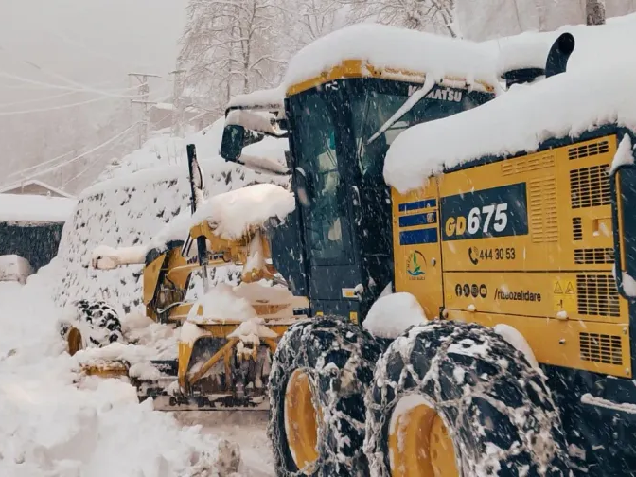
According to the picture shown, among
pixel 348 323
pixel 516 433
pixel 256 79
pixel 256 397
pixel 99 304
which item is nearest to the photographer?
pixel 516 433

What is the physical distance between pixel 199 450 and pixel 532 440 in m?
3.33

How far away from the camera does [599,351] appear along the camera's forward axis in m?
3.17

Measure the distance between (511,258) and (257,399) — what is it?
4.03 meters

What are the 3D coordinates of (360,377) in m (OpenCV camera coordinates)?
(0.28, 0.92, 4.45)

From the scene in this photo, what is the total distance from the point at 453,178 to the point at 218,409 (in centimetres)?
414

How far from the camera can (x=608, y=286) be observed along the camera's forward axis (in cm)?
310

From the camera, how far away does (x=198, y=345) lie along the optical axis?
7271 mm

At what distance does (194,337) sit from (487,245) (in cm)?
423

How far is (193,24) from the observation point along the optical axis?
28.4 meters

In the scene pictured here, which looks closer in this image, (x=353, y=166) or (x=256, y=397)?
(x=353, y=166)

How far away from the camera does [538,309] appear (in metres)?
3.51

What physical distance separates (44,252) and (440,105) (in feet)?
95.6

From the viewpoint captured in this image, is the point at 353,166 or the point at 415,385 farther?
the point at 353,166

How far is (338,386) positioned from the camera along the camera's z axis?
439 centimetres

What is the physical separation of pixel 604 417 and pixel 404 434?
3.57 ft

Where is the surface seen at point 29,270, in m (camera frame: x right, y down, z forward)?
(-12.54, 1.38, 29.60)

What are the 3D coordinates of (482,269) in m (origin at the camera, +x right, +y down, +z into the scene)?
(0.95, 0.18, 3.90)

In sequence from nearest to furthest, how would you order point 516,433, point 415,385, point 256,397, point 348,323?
point 516,433
point 415,385
point 348,323
point 256,397

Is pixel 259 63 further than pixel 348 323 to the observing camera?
Yes

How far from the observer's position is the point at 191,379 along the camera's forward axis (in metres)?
7.10

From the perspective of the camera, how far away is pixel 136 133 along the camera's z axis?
63.2m

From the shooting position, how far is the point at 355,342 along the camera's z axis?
460 cm
